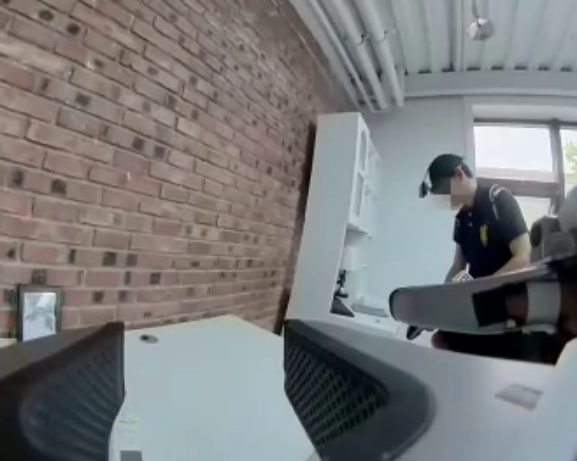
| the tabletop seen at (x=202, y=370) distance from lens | 0.6 meters. |
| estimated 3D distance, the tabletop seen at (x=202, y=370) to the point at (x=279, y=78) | 1.3 meters. |
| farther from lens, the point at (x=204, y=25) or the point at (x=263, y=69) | The point at (x=263, y=69). |
